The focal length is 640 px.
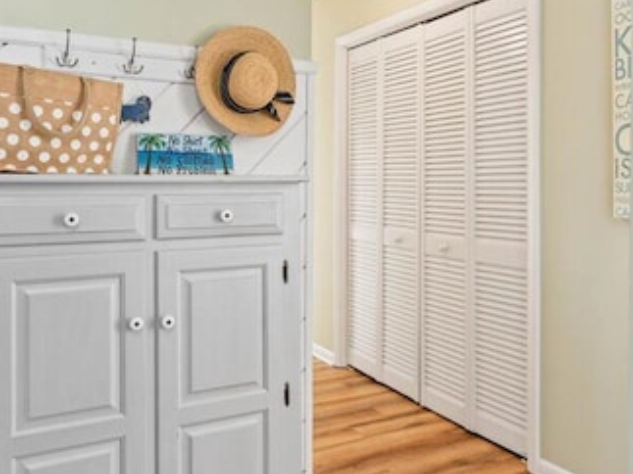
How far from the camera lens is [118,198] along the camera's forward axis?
5.58ft

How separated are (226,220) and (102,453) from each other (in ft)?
2.23

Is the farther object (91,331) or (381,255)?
(381,255)

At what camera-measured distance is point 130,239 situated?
1718mm

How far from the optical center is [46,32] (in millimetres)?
2017

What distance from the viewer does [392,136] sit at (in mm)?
3886

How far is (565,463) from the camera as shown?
8.95 ft

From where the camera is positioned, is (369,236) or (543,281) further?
(369,236)

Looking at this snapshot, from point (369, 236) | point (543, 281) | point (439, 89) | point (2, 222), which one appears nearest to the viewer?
point (2, 222)

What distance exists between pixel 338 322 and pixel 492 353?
145 centimetres

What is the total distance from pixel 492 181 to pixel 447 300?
73cm

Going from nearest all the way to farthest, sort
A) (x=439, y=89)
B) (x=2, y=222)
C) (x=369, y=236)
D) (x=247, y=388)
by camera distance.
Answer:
1. (x=2, y=222)
2. (x=247, y=388)
3. (x=439, y=89)
4. (x=369, y=236)

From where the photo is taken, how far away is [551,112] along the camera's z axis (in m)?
2.73

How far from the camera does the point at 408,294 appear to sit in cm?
379

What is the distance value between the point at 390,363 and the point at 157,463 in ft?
7.88

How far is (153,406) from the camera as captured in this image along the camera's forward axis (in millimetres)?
1758

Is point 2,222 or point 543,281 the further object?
point 543,281

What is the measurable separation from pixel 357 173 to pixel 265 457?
8.53 feet

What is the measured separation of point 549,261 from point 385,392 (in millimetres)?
1547

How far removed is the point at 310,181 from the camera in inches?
97.9

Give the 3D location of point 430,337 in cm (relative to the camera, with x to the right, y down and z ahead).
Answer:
(64, 56, 364)

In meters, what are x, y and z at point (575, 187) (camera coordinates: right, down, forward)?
(1.08, -0.21, 2.64)

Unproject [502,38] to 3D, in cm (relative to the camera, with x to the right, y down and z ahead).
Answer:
(89, -95, 299)
